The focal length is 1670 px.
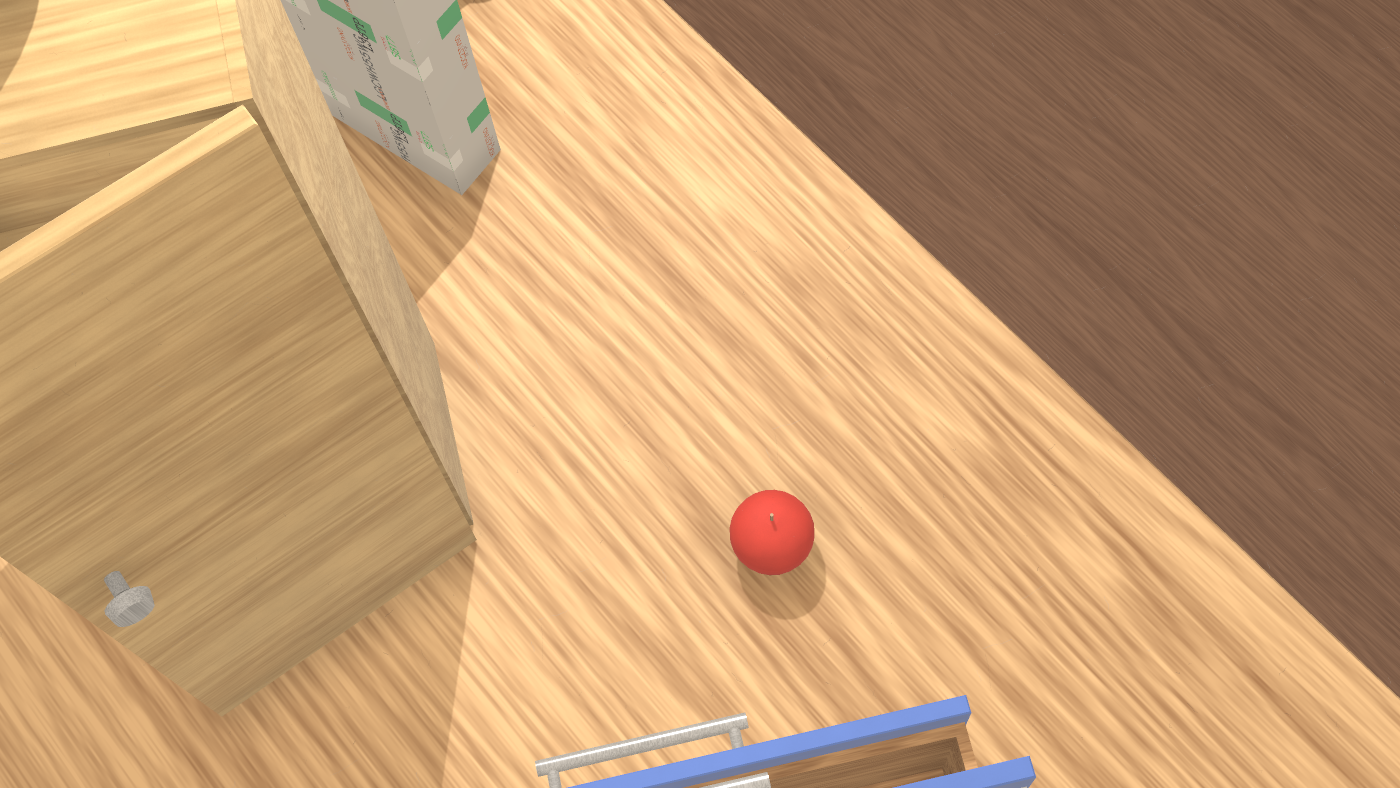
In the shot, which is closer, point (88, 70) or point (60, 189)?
point (88, 70)

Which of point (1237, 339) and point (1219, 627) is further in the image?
point (1237, 339)

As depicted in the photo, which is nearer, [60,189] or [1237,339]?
[60,189]

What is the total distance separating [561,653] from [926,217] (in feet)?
3.591

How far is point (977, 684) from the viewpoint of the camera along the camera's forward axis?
121.3 cm

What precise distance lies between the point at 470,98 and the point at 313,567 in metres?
0.408

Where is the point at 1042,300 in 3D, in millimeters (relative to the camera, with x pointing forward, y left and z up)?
(2111, -433, 118)

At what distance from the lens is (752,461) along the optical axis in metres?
1.291

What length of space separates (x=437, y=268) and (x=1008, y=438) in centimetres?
48.1

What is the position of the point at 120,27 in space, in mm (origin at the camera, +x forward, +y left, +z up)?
(767, 266, 168)

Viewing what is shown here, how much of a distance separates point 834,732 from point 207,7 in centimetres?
57.9

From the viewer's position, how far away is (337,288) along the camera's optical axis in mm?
885

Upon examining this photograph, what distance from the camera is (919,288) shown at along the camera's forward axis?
1344 mm

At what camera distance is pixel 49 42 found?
2.511 feet

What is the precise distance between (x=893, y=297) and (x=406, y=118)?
41.4 centimetres

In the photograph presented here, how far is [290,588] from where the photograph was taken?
1132 millimetres

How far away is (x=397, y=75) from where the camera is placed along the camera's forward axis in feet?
4.151

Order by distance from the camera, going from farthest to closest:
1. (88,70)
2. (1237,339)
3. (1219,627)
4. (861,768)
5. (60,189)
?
(1237,339) > (1219,627) > (861,768) > (60,189) > (88,70)

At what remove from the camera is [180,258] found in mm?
782

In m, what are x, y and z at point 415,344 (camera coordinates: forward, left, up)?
(1.190, 0.203, 0.035)

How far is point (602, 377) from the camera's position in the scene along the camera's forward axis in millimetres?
1325

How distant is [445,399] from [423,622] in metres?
0.179

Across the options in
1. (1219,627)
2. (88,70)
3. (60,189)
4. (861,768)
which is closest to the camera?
(88,70)
